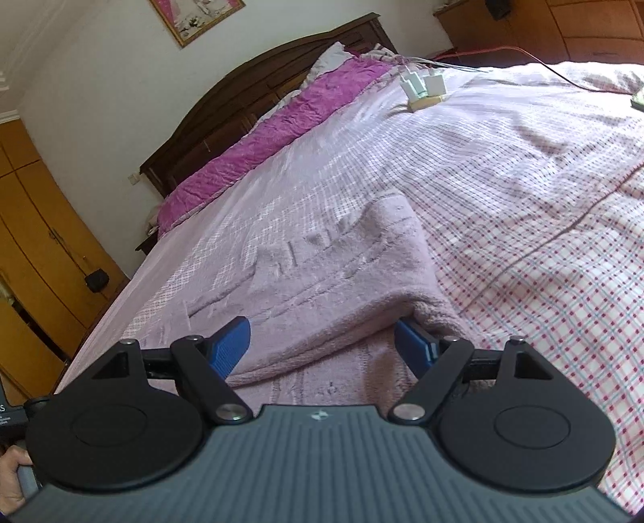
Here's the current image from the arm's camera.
- Tell me the distance from the viewpoint to pixel 562,174.
- Looks like 191 mm.
- Pixel 566,124 or pixel 223,73: which one is nearer the camera?
- Pixel 566,124, I think.
- Need depth of pixel 407,208 from the camera.
- 277 mm or so.
- If I'm looking through this camera, how far away is pixel 499,246?
- It's about 177 mm away.
- Pixel 339,120 is how far from the camera?
- Estimated at 1234 mm.
- how far away is pixel 469,235 from the camera in this shot
- About 206 mm.
- Compute the norm of the vector from pixel 223,73 to pixel 566,124.
- That's roughly 2254 mm.
